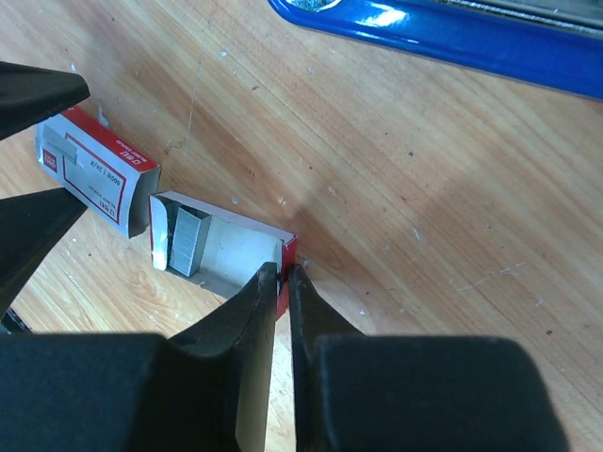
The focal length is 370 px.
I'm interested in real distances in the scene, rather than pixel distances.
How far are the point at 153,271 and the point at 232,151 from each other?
3.60 inches

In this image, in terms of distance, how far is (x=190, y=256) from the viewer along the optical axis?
0.545ft

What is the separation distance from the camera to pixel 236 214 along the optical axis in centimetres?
15.6

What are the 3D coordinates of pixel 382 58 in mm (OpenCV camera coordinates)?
(25, -50, 110)

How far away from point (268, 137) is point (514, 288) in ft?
0.321

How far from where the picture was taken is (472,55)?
0.093 metres

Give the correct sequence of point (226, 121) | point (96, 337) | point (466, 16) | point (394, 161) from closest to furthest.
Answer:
point (96, 337), point (466, 16), point (394, 161), point (226, 121)

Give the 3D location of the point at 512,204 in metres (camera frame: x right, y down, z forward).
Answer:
(0.063, -0.005, 0.107)

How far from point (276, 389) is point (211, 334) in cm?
12.2

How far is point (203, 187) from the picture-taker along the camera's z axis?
16.0 cm

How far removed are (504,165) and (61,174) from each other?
194 mm

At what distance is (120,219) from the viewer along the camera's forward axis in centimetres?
17.1

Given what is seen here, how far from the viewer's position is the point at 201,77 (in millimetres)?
141

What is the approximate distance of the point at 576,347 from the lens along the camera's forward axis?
0.112 m

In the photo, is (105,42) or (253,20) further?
(105,42)

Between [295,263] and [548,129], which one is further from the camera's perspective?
[295,263]

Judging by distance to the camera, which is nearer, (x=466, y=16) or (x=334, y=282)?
(x=466, y=16)

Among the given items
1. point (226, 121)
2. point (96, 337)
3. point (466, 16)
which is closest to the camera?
point (96, 337)

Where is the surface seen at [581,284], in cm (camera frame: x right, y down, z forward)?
(8.2, 1.8, 10.6)

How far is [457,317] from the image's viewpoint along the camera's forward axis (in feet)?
0.415

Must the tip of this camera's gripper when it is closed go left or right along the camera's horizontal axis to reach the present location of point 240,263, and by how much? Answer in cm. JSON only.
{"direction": "left", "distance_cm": 1.9}

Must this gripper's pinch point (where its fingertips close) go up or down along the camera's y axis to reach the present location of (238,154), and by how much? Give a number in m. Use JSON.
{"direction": "up", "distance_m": 0.047}

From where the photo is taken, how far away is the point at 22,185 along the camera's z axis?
230 millimetres

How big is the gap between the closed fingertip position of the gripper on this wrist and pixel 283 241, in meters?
0.014

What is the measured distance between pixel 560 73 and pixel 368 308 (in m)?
0.095

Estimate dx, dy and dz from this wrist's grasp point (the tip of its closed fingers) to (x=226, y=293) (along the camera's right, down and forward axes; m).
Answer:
(-0.027, 0.013, 0.020)

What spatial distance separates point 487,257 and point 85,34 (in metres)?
0.187
